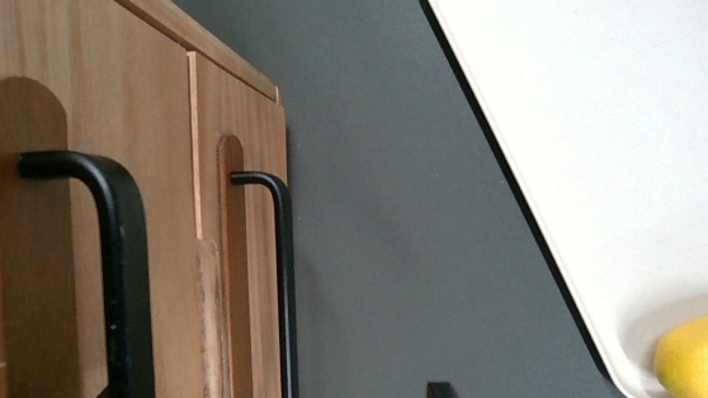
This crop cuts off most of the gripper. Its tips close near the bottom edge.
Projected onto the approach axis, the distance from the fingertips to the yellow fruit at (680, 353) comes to 147 mm.
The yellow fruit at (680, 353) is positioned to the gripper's right.
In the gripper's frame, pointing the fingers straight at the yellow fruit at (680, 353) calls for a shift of 244 mm right and 48 mm down.
